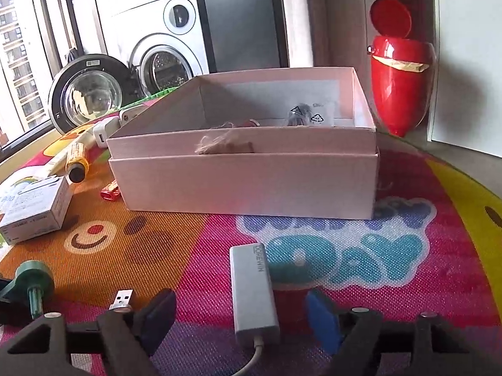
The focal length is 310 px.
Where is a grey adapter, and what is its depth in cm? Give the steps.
Pixel: (253, 294)
Edge pixels: (231, 296), (272, 292)
Apparent size = √((272 - 231)² + (296 - 292)²) = 41 px
Real size ≈ 2.1 cm
Distance from the camera = focal length · real size / apparent size = 310 · 2.1 / 41 = 15.9 cm
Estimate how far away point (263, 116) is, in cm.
37.3
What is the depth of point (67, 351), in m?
0.066
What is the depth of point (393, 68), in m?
0.924
